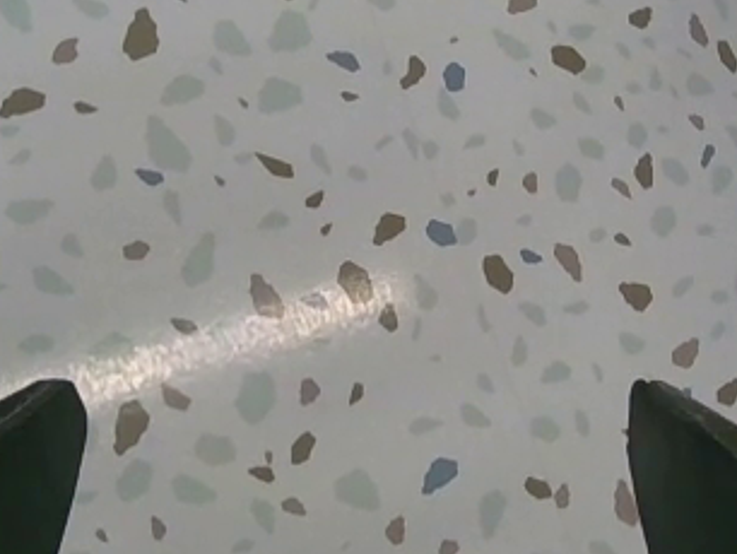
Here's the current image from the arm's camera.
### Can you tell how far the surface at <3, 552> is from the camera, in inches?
~4.7 in.

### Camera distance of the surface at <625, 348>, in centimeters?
~44.9 cm.

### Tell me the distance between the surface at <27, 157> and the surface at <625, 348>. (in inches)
~11.0 in.

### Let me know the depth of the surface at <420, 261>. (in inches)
~16.5 in.

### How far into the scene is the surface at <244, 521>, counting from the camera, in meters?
~0.363 m.

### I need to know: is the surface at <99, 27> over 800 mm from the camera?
No.

